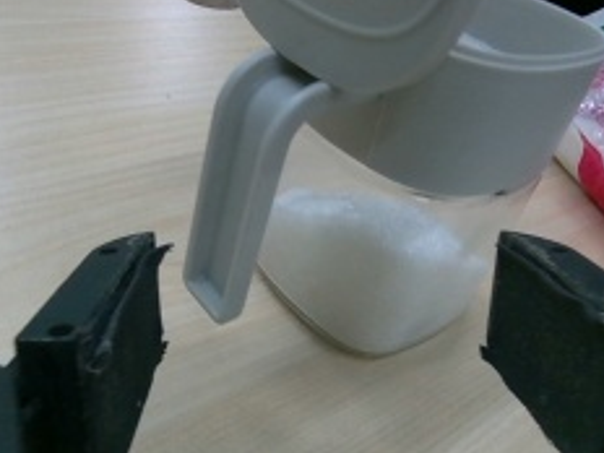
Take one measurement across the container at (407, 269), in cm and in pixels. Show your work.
Physical size ≈ 8.8 cm
Edge pixels: (214, 109), (553, 147)
Size in pixels = √((553 - 214)² + (147 - 109)²) = 341 px
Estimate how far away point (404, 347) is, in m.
0.188
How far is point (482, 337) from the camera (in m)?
0.204
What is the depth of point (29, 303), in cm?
17.9
